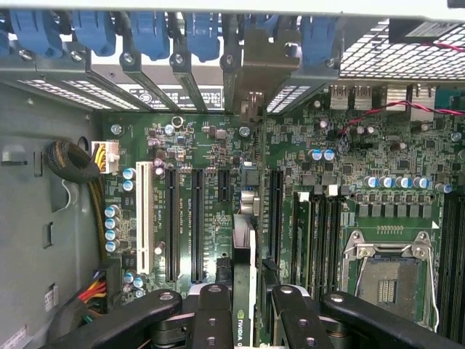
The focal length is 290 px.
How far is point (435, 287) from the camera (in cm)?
23.7
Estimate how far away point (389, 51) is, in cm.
14.0
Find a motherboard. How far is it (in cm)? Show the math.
Location: (343, 201)
Edges: (108, 234), (444, 208)
Span in pixels = √((444 − 108)² + (234 − 208)²) = 337 px
True span ≈ 27.1 cm
Depth = focal length × true span / span in pixels = 290 × 27.1 / 337 = 23.3 cm
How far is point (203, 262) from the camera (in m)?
0.231
